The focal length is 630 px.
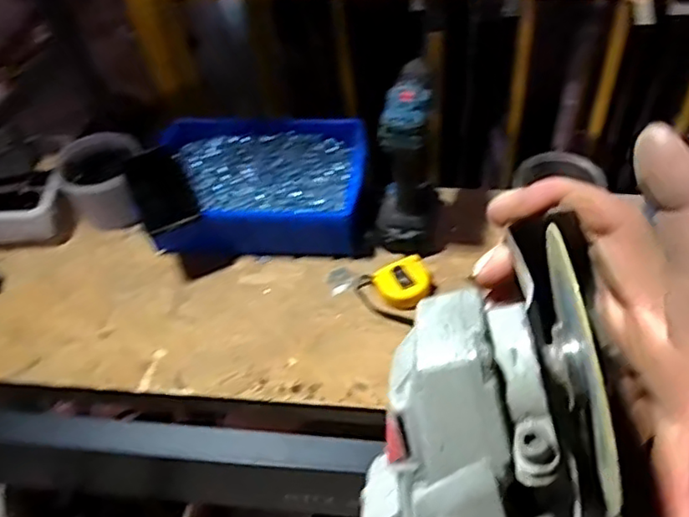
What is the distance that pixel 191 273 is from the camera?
2.911 feet

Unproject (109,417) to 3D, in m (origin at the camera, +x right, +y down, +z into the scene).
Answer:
(-0.265, 0.181, 0.732)

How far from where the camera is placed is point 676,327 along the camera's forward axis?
200 millimetres

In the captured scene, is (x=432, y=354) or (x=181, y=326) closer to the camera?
(x=432, y=354)

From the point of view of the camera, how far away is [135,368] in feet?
2.596

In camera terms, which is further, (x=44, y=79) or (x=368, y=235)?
(x=44, y=79)

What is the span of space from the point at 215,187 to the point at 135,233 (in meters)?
0.140

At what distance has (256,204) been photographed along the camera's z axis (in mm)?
871

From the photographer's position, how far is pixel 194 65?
1124 millimetres

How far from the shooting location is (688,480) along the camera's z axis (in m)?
0.194

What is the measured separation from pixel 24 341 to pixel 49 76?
52.7 centimetres

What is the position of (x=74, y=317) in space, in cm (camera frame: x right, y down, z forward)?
(-35.2, 7.9, 85.8)

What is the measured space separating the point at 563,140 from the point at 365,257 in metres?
1.483

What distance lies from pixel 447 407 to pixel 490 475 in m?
0.026

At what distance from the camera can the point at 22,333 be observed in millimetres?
846

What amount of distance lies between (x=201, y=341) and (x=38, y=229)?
1.166 feet

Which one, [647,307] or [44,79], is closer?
[647,307]

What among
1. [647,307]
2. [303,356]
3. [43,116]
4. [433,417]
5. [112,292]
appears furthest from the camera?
[43,116]

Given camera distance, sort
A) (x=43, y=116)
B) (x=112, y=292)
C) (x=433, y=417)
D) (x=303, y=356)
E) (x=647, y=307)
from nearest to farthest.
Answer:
(x=433, y=417) → (x=647, y=307) → (x=303, y=356) → (x=112, y=292) → (x=43, y=116)

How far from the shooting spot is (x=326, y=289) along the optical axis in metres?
0.849

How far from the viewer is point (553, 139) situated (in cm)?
210.8

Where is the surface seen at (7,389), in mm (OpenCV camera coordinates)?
(-403, 159, 786)

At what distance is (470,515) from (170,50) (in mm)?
1054
